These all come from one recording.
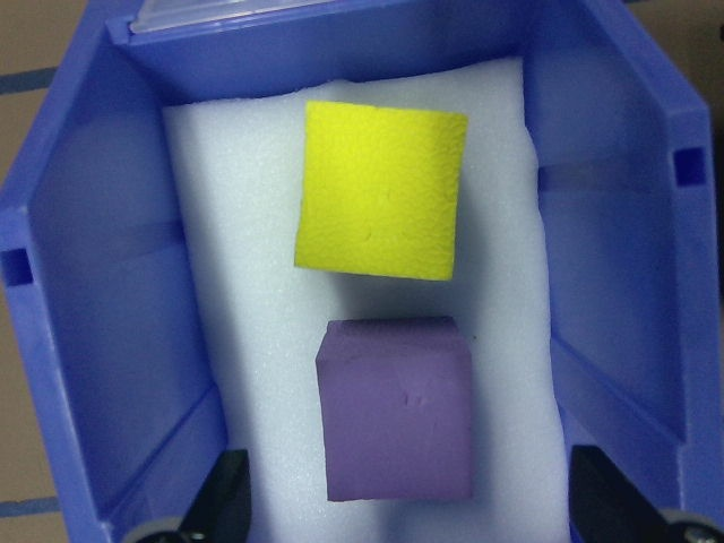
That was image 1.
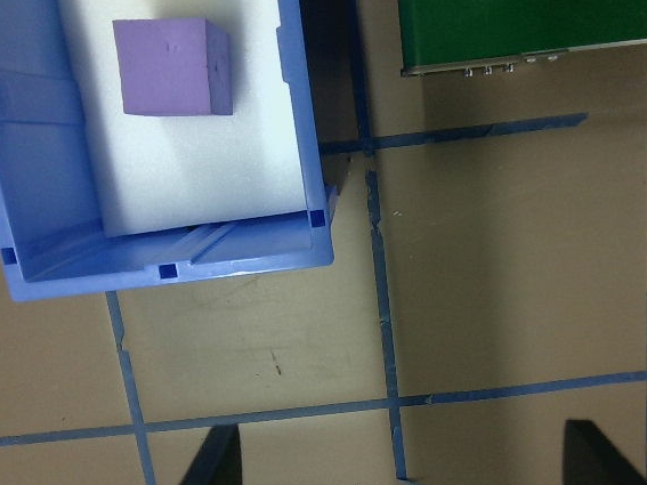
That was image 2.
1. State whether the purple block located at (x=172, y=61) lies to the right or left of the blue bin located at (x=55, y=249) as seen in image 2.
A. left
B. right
B
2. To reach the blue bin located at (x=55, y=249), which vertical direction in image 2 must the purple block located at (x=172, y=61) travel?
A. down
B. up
A
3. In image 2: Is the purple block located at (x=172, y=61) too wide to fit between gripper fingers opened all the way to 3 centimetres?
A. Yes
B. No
A
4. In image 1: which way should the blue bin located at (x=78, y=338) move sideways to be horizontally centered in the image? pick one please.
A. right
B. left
A
